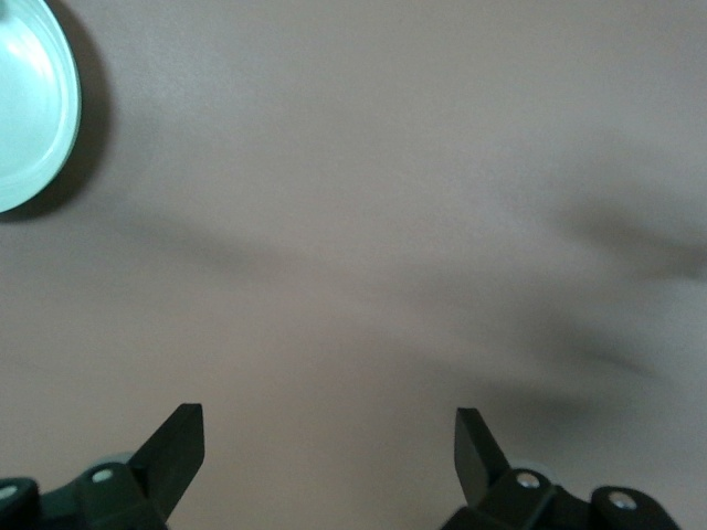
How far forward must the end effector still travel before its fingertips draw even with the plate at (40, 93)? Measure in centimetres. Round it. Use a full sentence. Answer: Projected onto the approach axis, the distance from the fingertips to the plate at (40, 93) comes to 19 cm.
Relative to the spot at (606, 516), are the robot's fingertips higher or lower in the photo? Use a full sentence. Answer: The robot's fingertips are higher in the photo.
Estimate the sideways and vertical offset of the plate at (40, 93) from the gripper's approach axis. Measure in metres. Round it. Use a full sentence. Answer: The in-plane displacement from the gripper axis to the plate at (40, 93) amounts to 0.24 m to the left and 0.19 m up.
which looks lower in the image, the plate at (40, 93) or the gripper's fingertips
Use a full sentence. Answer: In the image, the gripper's fingertips appear lower than the plate at (40, 93).
